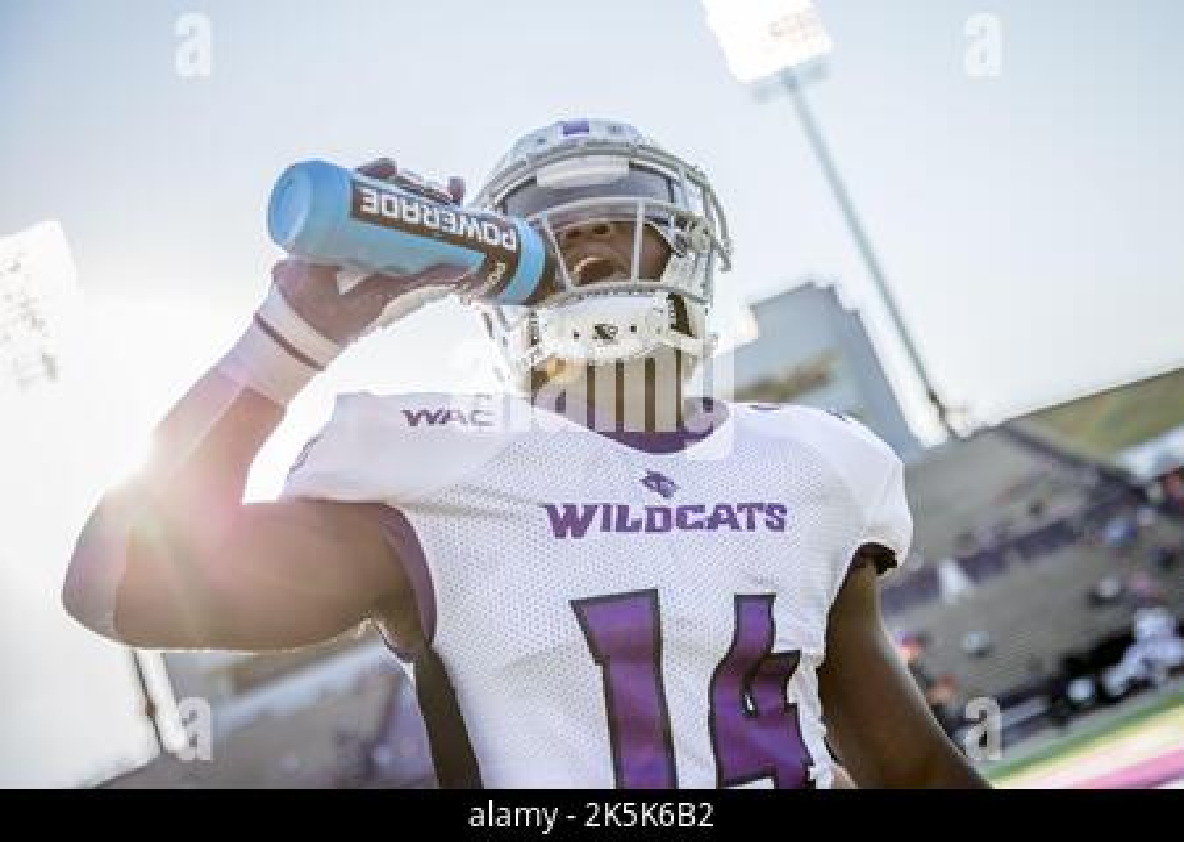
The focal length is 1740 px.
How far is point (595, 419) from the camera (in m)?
1.772
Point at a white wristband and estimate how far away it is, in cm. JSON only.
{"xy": [277, 351], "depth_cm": 146.9}
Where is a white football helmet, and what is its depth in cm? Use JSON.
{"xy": [609, 290], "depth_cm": 176.4}
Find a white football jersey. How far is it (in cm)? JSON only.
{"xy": [622, 580], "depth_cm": 159.8}
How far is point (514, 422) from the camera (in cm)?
171.5
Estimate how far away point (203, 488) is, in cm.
145.8
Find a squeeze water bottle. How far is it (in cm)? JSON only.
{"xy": [406, 232], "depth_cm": 143.9}
